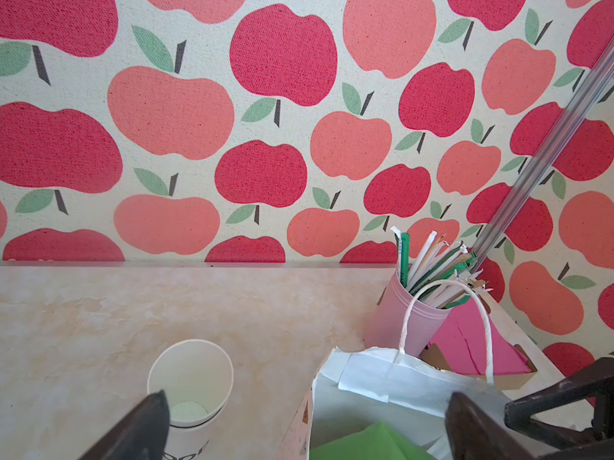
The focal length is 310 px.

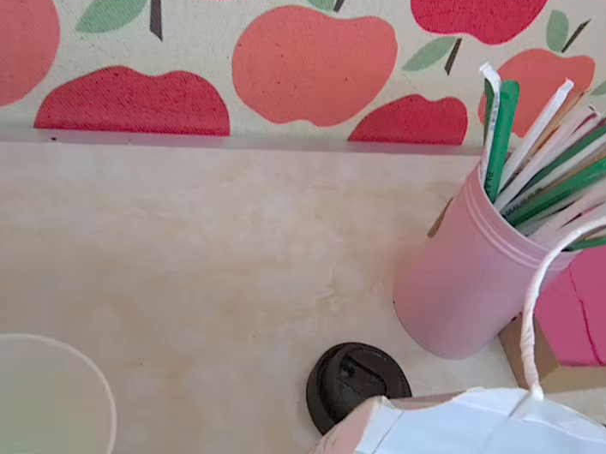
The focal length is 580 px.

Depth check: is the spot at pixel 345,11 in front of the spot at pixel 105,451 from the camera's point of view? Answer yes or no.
no

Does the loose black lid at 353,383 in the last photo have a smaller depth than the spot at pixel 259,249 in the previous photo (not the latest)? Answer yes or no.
yes

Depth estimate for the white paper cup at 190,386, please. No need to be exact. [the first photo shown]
40 centimeters

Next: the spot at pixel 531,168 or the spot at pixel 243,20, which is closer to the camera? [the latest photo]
the spot at pixel 531,168

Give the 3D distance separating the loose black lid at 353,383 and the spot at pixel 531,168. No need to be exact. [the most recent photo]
21 centimeters

